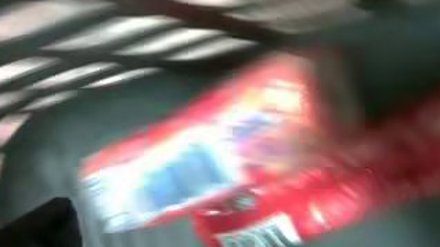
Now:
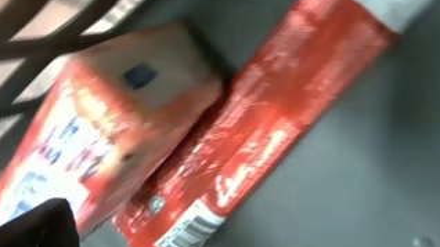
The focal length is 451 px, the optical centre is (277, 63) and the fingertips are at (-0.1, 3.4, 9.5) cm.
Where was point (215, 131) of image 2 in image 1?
[336, 162]
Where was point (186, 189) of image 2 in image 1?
[281, 200]
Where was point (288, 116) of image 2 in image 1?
[413, 181]
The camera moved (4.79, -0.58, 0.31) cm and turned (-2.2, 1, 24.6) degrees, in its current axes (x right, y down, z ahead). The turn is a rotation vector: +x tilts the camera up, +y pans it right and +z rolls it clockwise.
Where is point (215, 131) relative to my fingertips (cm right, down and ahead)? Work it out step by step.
Match in image 1: (336, 162)
Lens distortion: small
With the camera's turn undone = (336, 162) rotated by (2.2, -1, -24.6) degrees = (360, 113)
Disparity in x = 360 − 215 = 145 px
Pixels from centre = 360 − 277 = 83 px
Depth = (focal length × move right − pixels from centre × move ahead) / disparity = (451 × 4.79 − 83 × 0.31) / 145 = (2160.29 − 25.73) / 145 = 2134.56 / 145 = 14.7 cm
Right of the camera = (x − centre x) × depth / focal length = (215 − 277) × 14.7 / 451 = -2.0 cm
Down from the camera = (y − centre y) × depth / focal length = (131 − 63) × 14.7 / 451 = 2.2 cm
Offset = (right, down, depth) − fingertips = (-2.0, 2.2, 14.7) − (-0.1, 3.4, 9.5) = (-1.9, -1.2, 5.2) cm
Between the fingers? no
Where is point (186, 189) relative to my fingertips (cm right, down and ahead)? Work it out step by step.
Match in image 1: (281, 200)
Lens distortion: small
With the camera's turn undone = (281, 200) rotated by (2.2, -1, -24.6) degrees = (326, 169)
Disparity in x = 326 − 186 = 140 px
Pixels from centre = 326 − 277 = 49 px
Depth = (focal length × move right − pixels from centre × move ahead) / disparity = (451 × 4.79 − 49 × 0.31) / 140 = (2160.29 − 15.19) / 140 = 2145.1 / 140 = 15.3 cm
Right of the camera = (x − centre x) × depth / focal length = (186 − 277) × 15.3 / 451 = -3.1 cm
Down from the camera = (y − centre y) × depth / focal length = (189 − 63) × 15.3 / 451 = 4.3 cm
Offset = (right, down, depth) − fingertips = (-3.1, 4.3, 15.3) − (-0.1, 3.4, 9.5) = (-3.0, 0.9, 5.8) cm
Between the fingers? no
